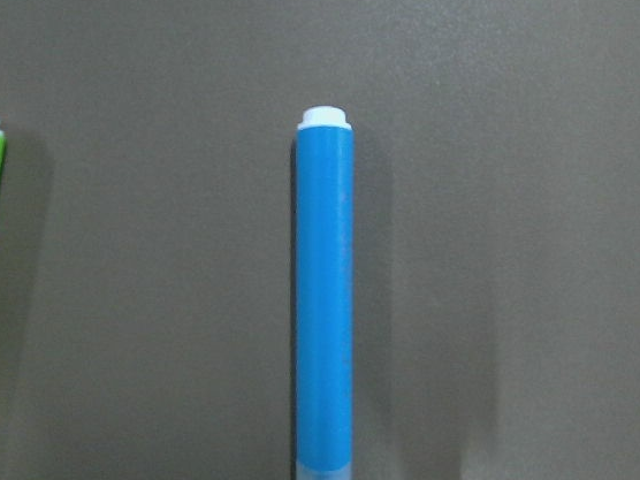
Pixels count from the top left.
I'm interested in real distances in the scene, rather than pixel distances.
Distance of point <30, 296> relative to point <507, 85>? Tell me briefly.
Estimated: 6.0 in.
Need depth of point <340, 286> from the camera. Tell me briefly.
Roughly 5.6 in.
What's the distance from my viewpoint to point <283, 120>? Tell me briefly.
6.1 in.
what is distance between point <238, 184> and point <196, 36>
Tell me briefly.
Best guess: 1.8 in.
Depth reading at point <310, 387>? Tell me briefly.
Roughly 5.7 in.
